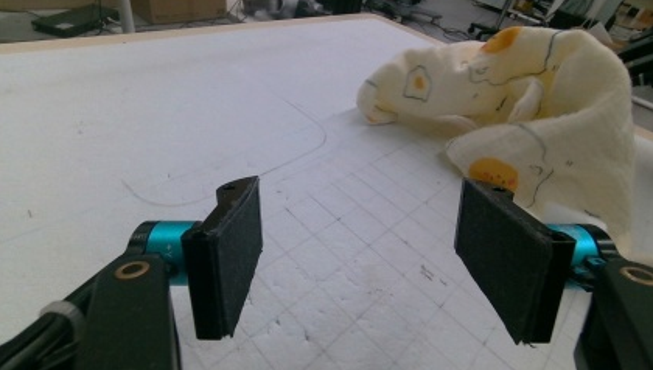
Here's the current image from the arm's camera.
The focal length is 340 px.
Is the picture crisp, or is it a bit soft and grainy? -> It's a bit soft and grainy.
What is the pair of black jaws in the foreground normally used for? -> They are used for grasping and holding objects.
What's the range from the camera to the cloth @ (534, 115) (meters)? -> 0.240
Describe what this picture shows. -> Two black gripper fingers reach over a white tabletop marked with pencil lines, with a crumpled pale yellow patterned cloth on the right and a cluttered room behind.
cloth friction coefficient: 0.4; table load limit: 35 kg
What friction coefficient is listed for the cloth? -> 0.4
